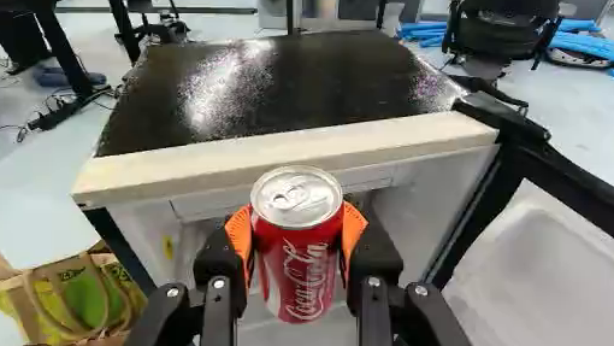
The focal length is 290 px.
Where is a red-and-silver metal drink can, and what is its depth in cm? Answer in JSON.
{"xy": [297, 204], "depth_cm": 17.6}
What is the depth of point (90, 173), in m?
0.263
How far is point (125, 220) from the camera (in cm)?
27.7
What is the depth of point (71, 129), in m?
1.759
